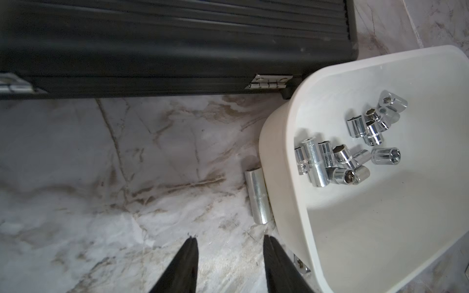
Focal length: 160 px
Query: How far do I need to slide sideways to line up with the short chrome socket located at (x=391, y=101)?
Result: 19.9 cm to the right, more or less.
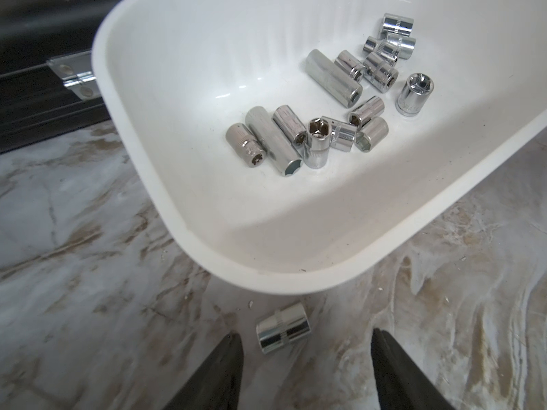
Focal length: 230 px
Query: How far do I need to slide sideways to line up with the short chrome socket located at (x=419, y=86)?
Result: 8.3 cm to the right, more or less.
